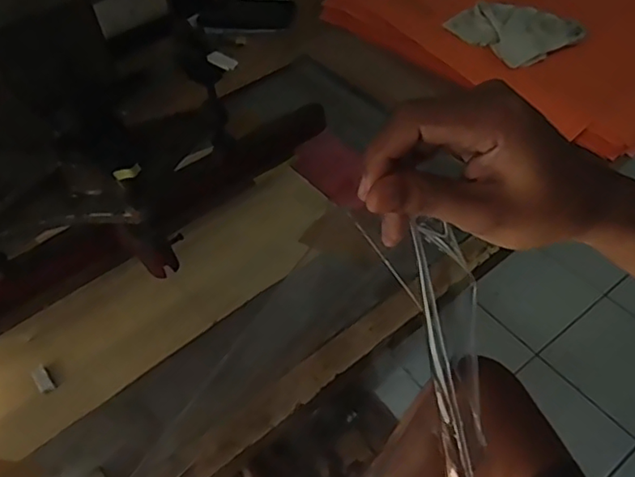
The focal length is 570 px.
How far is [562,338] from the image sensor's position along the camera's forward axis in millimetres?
1462

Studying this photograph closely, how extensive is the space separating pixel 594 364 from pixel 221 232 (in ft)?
3.82

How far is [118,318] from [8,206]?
156 mm

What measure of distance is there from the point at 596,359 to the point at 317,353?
113.5 centimetres

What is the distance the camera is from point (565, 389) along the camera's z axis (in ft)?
4.86

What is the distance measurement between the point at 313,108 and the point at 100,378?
0.36m

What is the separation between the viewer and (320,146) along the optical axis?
2.435ft

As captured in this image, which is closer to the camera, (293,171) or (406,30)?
(293,171)

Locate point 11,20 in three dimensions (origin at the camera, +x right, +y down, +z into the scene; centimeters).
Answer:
(-19.7, -14.0, 36.7)

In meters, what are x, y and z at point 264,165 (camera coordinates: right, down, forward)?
(-0.059, -0.082, 0.638)

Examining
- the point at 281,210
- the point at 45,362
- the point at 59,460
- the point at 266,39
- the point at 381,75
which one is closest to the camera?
the point at 59,460

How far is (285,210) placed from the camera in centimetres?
65.7

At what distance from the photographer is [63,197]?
1.622ft

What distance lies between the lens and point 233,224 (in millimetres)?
648

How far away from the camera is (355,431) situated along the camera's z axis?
1372 millimetres

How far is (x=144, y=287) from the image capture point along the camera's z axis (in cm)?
59.7

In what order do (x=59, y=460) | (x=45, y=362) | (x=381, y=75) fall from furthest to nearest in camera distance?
(x=381, y=75), (x=45, y=362), (x=59, y=460)

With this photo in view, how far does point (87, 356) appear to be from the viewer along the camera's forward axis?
1.813 feet

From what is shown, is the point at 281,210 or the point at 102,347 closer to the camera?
the point at 102,347

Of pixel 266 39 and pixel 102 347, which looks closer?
pixel 102 347

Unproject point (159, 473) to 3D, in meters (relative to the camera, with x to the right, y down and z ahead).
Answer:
(-0.132, 0.197, 0.485)

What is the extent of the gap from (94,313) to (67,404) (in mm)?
93

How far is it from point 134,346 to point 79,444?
96mm
